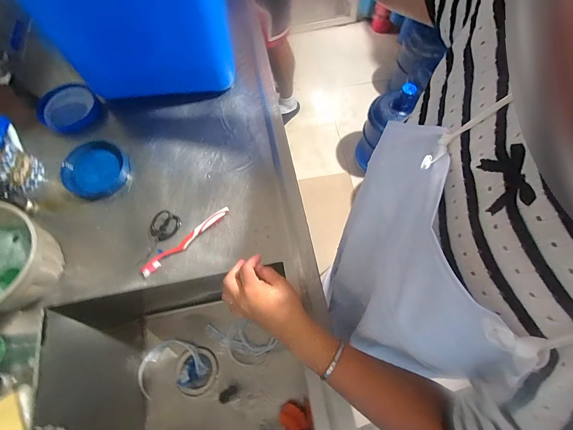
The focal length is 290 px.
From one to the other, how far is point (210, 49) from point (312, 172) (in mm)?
1042

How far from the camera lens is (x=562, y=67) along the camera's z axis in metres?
0.16

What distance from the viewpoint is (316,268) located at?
514mm

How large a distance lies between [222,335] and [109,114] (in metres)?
0.63

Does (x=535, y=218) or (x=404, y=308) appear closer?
(x=535, y=218)

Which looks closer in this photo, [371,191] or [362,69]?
[371,191]

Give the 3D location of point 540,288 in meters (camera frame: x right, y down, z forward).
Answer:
(0.148, 0.043, 0.166)

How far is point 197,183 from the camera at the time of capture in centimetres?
58.6

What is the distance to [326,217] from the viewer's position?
151.5cm

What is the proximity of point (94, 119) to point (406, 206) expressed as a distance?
670mm

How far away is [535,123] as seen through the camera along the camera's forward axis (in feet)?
0.56

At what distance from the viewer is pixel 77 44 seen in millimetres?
500

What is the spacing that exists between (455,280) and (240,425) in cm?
81.3

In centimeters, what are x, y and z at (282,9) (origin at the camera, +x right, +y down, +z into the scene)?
(-1.5, -79.1, 109.8)

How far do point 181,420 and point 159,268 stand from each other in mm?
511

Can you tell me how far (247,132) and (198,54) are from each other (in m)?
0.18

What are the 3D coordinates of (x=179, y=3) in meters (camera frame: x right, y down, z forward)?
(-0.181, -0.358, 0.484)

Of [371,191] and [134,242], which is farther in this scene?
[134,242]

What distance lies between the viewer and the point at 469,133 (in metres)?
0.22

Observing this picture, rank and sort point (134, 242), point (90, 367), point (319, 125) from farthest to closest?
point (319, 125)
point (90, 367)
point (134, 242)

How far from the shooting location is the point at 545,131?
6.54 inches

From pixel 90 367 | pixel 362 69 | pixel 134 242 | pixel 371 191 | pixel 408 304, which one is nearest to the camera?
pixel 408 304

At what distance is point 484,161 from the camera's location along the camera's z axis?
0.20 m
